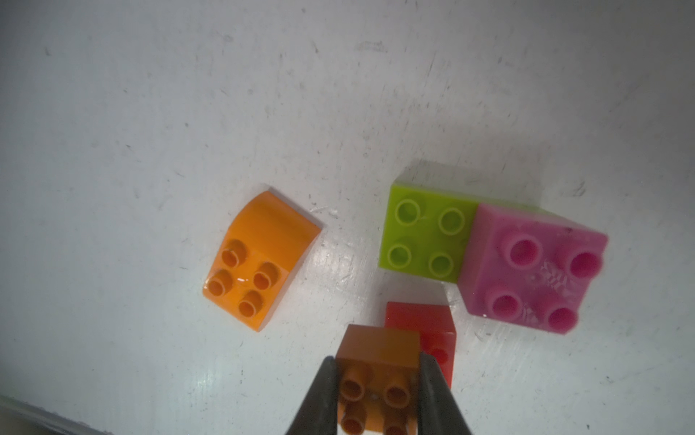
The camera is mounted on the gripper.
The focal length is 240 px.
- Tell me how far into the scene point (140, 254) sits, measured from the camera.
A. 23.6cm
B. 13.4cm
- B. 13.4cm
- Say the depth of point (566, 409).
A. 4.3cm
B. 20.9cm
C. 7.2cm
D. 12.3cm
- D. 12.3cm
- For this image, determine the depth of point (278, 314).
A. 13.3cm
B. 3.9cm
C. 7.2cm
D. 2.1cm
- A. 13.3cm
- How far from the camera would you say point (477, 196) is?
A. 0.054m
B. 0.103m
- B. 0.103m
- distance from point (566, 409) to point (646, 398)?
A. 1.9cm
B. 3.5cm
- B. 3.5cm
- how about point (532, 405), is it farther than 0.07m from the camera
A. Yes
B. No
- A. Yes
